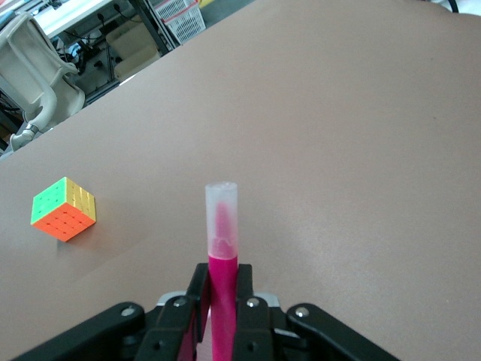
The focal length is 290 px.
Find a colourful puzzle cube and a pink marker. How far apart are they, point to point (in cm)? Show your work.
Colourful puzzle cube: at (64, 208), depth ≈ 40.6 cm
Pink marker: at (221, 195), depth ≈ 13.6 cm
Difference across the image ≈ 24.3 cm
Depth difference = 40.6 - 13.6 = 27.0 cm
Total distance = sqrt(difference across the image^2 + depth difference^2) = sqrt(24.3^2 + 27.0^2) = 36.3 cm
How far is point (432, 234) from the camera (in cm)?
26.0
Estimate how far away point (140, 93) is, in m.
0.635
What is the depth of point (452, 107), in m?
0.326
